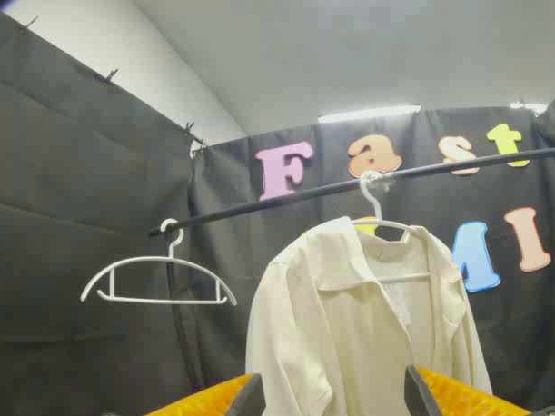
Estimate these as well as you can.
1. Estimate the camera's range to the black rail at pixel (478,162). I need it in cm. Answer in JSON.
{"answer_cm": 44.8}
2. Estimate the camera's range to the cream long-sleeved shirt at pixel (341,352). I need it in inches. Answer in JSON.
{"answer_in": 14.5}
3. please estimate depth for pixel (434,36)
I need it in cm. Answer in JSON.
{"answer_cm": 173.9}
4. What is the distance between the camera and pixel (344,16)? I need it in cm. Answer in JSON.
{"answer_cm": 178.3}
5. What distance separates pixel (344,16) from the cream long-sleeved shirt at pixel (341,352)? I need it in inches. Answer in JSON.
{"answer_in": 96.5}
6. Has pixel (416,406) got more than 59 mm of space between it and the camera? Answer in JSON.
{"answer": true}
